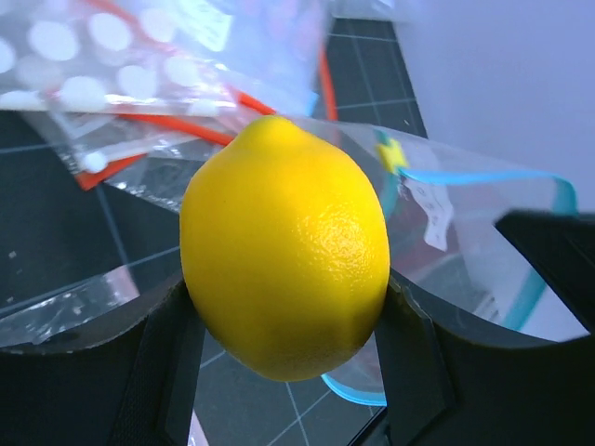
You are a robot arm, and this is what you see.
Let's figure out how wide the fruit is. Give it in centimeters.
6.2

